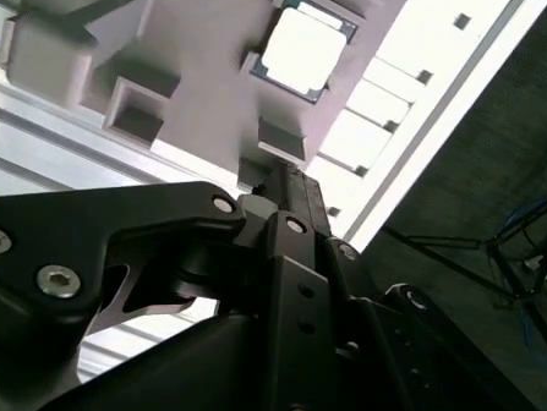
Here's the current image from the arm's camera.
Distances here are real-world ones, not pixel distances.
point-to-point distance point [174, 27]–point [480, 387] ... 28.0 centimeters
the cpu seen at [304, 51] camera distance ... 30.3 centimeters
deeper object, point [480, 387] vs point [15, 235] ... Point [480, 387]
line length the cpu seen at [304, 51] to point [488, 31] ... 12.2 centimeters
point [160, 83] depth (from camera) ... 30.8 centimeters
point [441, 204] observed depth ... 133.8 centimeters
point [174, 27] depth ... 31.0 centimeters
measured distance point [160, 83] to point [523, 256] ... 129.2 centimeters
